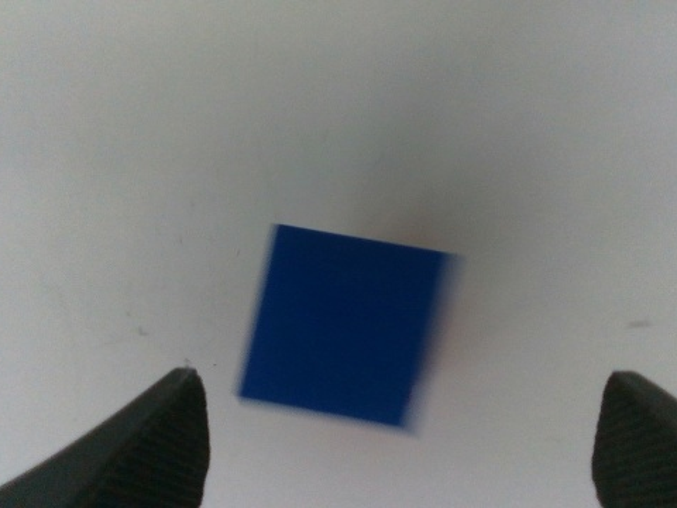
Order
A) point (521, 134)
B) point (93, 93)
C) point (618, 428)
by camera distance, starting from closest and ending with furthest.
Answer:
point (618, 428) → point (521, 134) → point (93, 93)

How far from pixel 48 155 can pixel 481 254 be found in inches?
9.37

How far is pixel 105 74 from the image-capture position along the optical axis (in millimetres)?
355

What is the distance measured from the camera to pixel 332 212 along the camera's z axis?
33.3 centimetres

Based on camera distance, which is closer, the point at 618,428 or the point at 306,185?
the point at 618,428

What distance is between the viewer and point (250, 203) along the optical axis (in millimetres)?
337

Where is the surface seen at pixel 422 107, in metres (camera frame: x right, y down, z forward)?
(0.045, -0.077, 0.337)

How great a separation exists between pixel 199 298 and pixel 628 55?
0.839 feet

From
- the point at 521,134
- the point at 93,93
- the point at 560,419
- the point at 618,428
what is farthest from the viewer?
the point at 93,93

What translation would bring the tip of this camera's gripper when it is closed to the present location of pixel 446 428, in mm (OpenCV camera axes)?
(42, 55, 195)

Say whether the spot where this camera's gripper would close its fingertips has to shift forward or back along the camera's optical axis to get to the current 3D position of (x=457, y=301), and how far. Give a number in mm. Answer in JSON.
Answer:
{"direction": "forward", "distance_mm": 202}

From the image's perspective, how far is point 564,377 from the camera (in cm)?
31.0

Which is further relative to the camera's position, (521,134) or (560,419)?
(521,134)

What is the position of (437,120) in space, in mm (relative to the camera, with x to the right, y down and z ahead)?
(53, -70, 335)

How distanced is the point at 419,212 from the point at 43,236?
0.201 m

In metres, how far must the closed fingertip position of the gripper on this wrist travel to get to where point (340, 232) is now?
0.217

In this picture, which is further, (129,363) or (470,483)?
(129,363)

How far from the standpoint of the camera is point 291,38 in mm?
347

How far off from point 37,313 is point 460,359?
0.221 m

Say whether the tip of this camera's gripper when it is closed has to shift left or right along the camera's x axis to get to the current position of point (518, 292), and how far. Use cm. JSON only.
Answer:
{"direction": "right", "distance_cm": 7.9}

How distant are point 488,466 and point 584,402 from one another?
5.6 cm

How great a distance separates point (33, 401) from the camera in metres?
0.338

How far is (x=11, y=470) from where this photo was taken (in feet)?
1.102

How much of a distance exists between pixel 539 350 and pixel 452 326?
0.044 m

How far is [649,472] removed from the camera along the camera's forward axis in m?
0.097

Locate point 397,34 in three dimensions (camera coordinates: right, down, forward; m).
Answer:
(0.032, -0.118, 0.344)

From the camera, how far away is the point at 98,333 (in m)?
0.338
